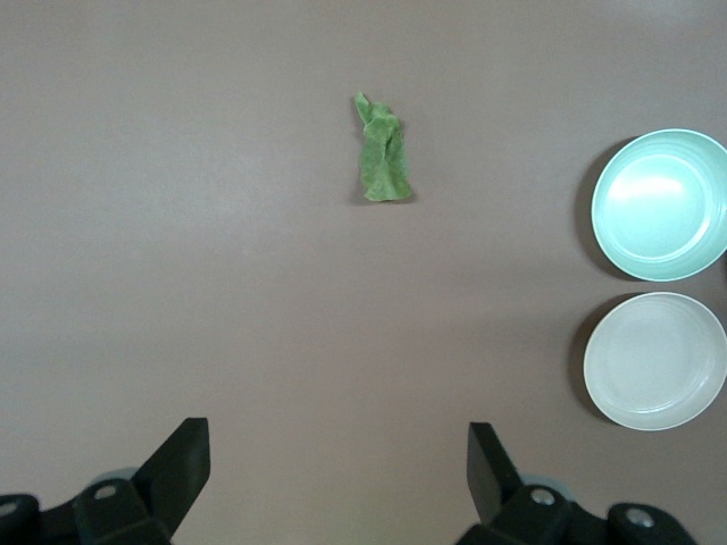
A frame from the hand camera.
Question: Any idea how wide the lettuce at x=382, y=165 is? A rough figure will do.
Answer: 6cm

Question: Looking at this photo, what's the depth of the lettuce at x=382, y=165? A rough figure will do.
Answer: About 57cm from the camera.

